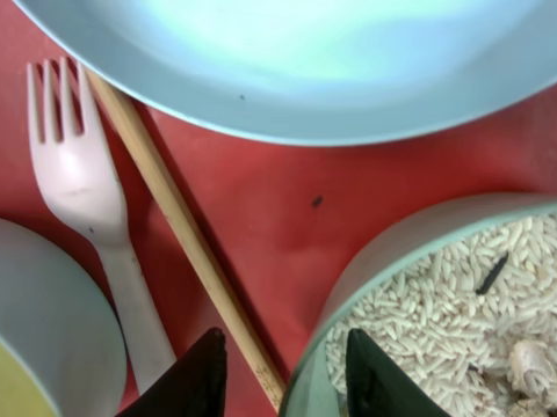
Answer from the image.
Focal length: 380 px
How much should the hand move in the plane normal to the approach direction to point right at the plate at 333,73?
right 0.5 in, then up 2.4 in

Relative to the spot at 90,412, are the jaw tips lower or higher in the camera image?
higher

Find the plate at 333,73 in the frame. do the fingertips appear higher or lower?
lower

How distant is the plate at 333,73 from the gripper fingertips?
approximately 2.8 in

